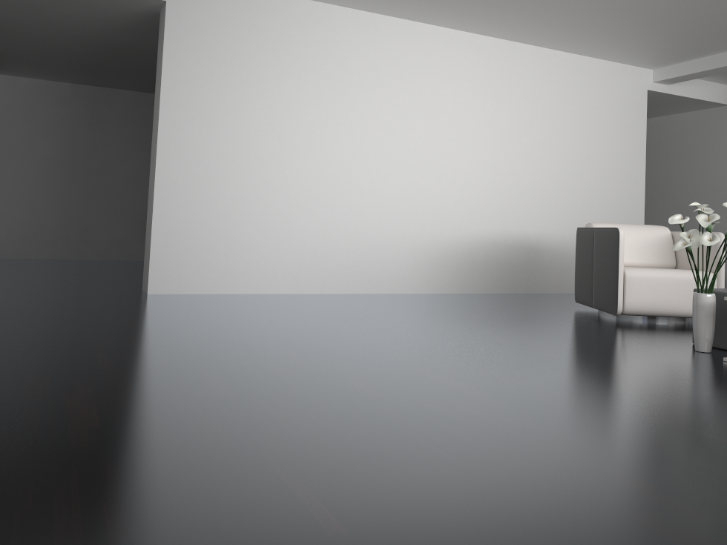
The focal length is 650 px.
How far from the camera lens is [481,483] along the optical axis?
1576 mm

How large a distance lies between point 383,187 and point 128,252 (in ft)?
14.6

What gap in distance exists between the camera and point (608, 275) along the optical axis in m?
4.68

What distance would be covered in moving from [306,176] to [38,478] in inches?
165

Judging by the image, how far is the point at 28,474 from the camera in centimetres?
151

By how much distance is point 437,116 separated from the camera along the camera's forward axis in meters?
5.96

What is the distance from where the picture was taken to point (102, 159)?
8.46 meters

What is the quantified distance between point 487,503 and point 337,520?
0.33m

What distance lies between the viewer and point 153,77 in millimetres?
7632

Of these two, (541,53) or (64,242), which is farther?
(64,242)

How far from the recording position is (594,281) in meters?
4.95

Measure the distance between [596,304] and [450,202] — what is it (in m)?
1.75

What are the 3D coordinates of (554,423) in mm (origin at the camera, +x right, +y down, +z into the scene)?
(591, 461, 2088)

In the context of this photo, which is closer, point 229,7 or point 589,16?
point 229,7

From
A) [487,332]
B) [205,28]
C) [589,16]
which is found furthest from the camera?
[589,16]

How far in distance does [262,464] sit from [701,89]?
765 centimetres

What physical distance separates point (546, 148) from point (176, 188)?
12.1 feet

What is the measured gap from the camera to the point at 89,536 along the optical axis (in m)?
1.24

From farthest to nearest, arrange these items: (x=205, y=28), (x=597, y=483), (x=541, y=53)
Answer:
(x=541, y=53) > (x=205, y=28) > (x=597, y=483)

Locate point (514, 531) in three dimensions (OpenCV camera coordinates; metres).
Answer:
(0.29, 0.50, 1.34)

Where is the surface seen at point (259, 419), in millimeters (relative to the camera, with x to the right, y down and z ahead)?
(-306, 427, 1989)

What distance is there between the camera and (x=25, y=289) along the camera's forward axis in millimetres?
4957

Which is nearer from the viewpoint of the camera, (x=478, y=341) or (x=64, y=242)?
(x=478, y=341)
